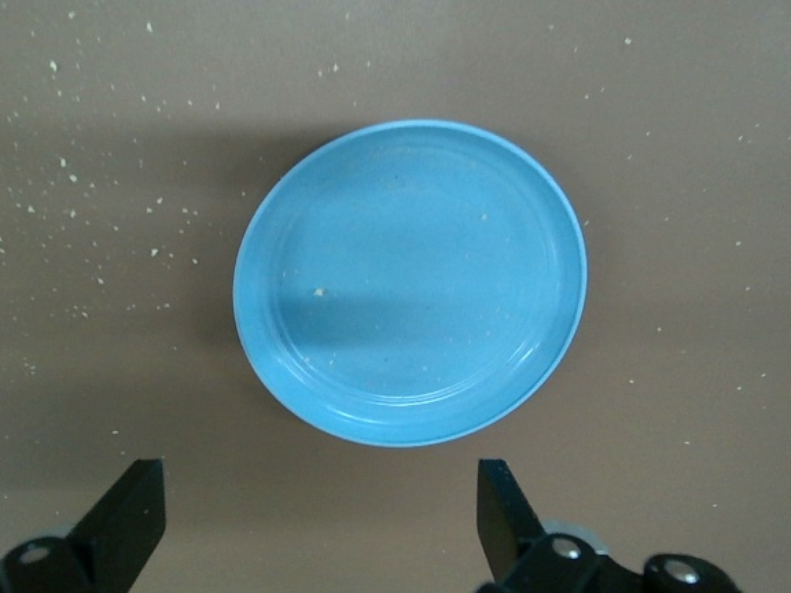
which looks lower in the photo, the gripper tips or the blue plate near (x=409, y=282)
the gripper tips
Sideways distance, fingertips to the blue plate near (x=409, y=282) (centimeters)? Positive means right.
4.1
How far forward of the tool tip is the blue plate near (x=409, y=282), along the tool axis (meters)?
0.152
